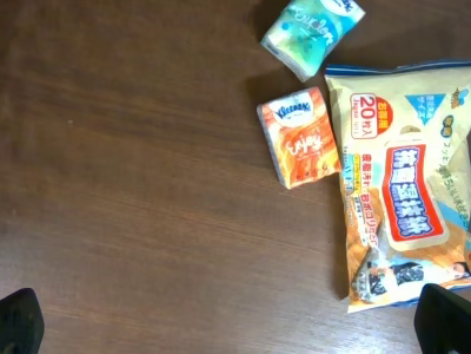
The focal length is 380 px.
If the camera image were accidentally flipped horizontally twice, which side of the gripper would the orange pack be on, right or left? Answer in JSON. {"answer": "right"}
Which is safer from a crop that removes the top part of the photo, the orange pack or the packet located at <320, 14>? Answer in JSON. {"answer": "the orange pack"}
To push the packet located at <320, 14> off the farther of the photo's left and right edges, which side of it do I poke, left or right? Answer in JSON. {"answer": "right"}
